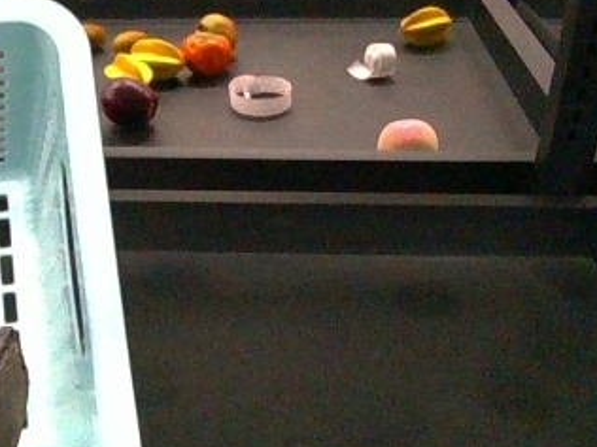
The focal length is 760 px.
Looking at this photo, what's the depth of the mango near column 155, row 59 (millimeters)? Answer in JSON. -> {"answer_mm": 1235}
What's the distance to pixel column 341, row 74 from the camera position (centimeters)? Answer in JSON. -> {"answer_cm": 129.4}
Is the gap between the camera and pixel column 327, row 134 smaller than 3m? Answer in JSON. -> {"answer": true}
